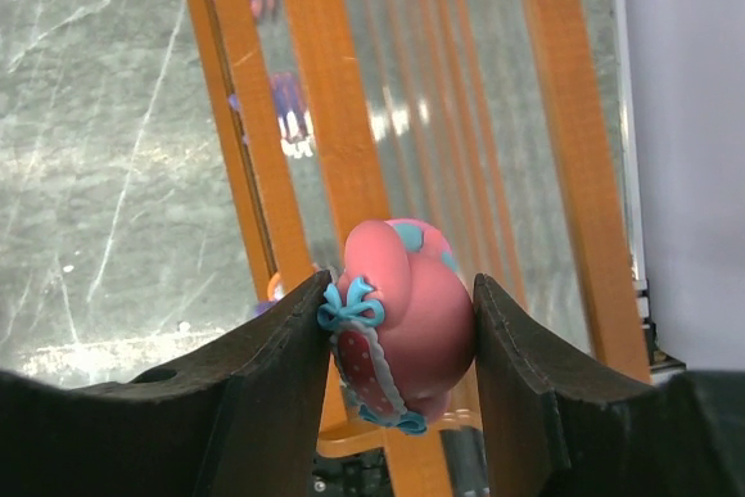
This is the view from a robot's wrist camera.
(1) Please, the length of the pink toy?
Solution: about 5 cm
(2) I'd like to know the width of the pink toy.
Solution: about 4 cm
